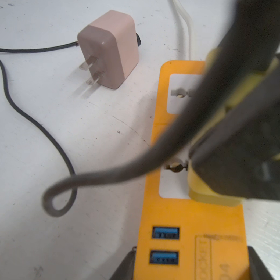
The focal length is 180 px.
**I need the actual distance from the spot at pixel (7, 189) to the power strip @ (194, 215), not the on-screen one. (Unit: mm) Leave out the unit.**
138

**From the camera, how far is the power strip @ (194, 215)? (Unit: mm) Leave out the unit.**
83

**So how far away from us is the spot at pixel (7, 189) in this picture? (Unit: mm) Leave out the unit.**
146

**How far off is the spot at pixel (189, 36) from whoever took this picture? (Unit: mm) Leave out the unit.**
213

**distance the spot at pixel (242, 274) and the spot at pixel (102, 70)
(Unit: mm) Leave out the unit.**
173

